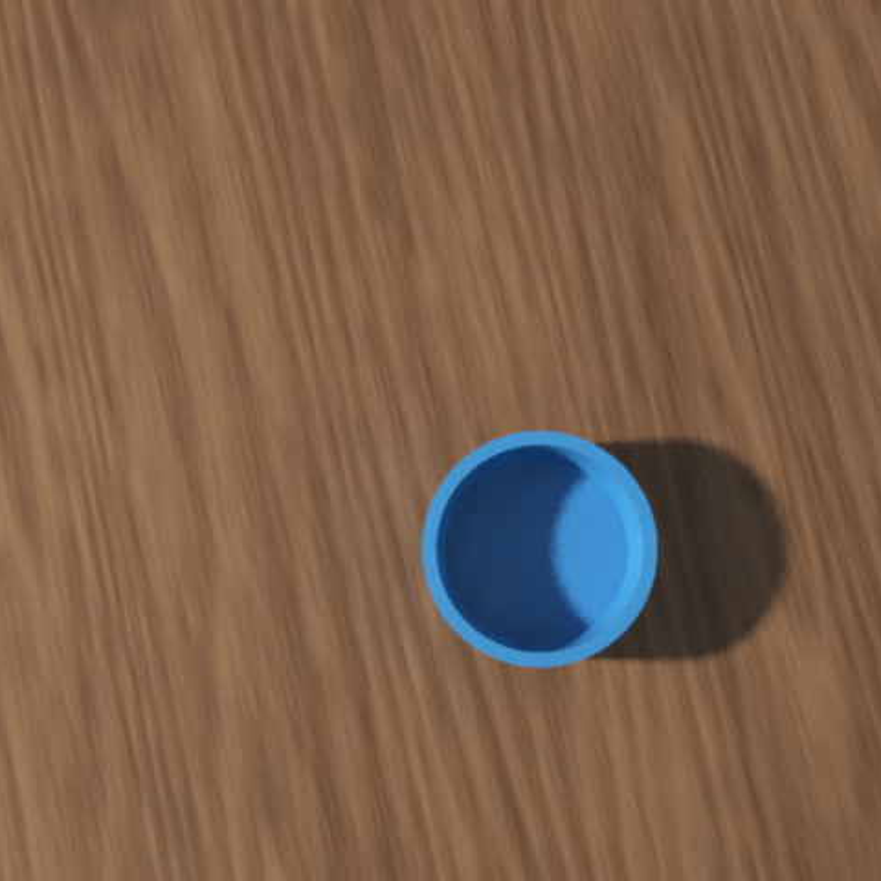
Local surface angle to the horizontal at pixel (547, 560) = 0 degrees
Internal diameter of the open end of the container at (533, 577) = 0.041 m
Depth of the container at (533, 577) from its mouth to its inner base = 0.017 m
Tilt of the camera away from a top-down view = 8 degrees
